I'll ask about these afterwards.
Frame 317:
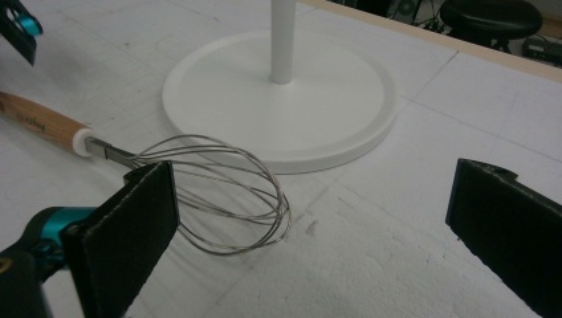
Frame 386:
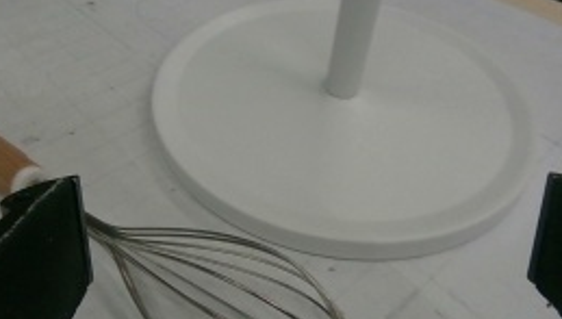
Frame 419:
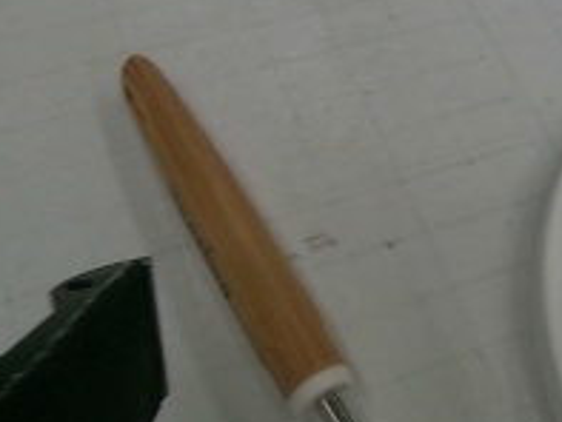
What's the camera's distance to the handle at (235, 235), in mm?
163
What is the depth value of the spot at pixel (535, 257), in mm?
171
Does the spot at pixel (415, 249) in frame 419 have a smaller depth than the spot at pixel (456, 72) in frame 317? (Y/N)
Y
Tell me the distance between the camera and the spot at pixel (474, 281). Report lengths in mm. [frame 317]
145
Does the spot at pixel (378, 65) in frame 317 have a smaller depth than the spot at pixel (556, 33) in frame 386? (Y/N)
Y
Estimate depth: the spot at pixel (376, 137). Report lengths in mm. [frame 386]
236
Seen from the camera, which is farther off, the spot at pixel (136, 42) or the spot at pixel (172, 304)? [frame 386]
spot at pixel (136, 42)
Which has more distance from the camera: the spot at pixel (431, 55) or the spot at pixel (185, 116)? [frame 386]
spot at pixel (431, 55)
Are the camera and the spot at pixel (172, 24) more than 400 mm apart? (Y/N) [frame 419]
N
